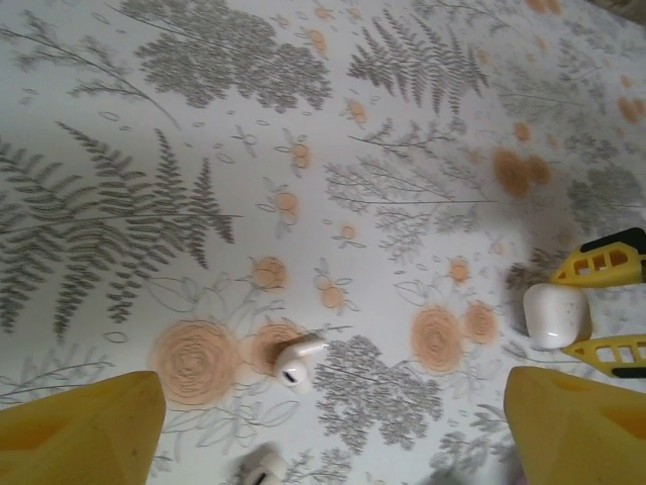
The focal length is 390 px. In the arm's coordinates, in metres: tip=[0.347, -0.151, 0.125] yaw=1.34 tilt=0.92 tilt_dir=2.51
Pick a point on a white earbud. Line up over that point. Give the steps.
White earbud: at (290, 371)
Going straight down, the gripper lands at: (227, 392)
Gap right in the picture ~ 0.026 m
Gap up in the picture ~ 0.009 m
Picture right, in the arm's axes = (cos(yaw), sin(yaw)) = (cos(1.34), sin(1.34)) = (0.229, 0.973)
Picture up, in the arm's axes = (-sin(yaw), cos(yaw)) = (-0.973, 0.229)
Move = gap right * picture right + gap up * picture up = 0.026 * (0.229, 0.973) + 0.009 * (-0.973, 0.229) = (-0.003, 0.027) m
Target = tip + move = (0.347, -0.151) + (-0.003, 0.027) = (0.344, -0.124) m
Length of the move = sqrt((-0.003)**2 + 0.027**2) = 0.027 m
Lined up before moving (within 0.02 m)? 0.027 >= 0.02, so no
